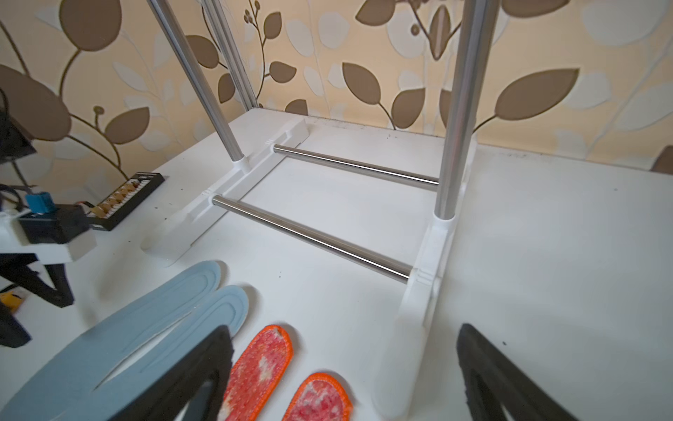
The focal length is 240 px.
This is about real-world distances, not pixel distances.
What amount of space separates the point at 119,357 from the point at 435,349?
0.362m

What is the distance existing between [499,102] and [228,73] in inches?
28.89

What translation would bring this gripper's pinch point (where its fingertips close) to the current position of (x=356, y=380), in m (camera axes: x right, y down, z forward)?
(0.013, 0.107, 0.134)

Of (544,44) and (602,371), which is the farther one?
(544,44)

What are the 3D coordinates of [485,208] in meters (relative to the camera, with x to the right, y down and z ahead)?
(0.212, 0.003, 0.347)

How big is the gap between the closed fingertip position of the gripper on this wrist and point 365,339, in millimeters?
179

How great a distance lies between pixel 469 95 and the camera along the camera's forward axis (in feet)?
0.590

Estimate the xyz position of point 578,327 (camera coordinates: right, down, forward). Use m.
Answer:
(0.230, 0.111, 0.229)

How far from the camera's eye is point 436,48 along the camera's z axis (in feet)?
1.376

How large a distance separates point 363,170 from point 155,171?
52.1cm

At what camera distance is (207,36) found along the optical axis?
65.8 cm

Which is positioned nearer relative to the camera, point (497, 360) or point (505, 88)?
point (497, 360)

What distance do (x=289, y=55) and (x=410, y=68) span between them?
1.052 feet

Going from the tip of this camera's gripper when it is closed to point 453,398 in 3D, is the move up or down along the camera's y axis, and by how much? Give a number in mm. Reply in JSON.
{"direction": "down", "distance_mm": 107}

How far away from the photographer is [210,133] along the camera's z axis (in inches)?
28.76

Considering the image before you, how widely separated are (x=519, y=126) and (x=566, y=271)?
0.854ft

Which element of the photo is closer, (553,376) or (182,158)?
(553,376)

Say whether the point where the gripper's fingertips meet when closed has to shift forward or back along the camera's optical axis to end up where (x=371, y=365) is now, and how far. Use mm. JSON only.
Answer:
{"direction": "forward", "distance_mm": 140}

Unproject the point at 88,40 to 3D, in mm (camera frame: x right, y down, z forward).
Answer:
(-520, -315, 483)

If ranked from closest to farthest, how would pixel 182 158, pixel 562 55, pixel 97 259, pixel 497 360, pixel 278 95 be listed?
1. pixel 497 360
2. pixel 562 55
3. pixel 97 259
4. pixel 182 158
5. pixel 278 95

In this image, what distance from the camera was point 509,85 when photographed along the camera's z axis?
1.292 feet

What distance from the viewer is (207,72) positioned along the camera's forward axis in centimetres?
68.0

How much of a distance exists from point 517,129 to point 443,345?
384mm

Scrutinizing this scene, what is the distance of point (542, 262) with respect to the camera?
27.8 centimetres

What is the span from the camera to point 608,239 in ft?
0.939

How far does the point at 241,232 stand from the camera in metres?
0.391

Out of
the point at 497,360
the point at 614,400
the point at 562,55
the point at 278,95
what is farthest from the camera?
the point at 278,95
